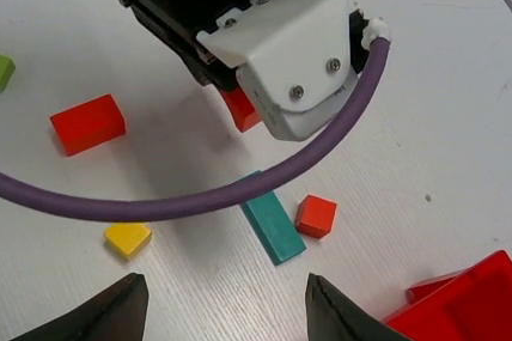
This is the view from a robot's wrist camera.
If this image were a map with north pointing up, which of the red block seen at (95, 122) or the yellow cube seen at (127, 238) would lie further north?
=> the red block
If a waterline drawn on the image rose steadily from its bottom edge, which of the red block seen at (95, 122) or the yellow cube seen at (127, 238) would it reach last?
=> the red block
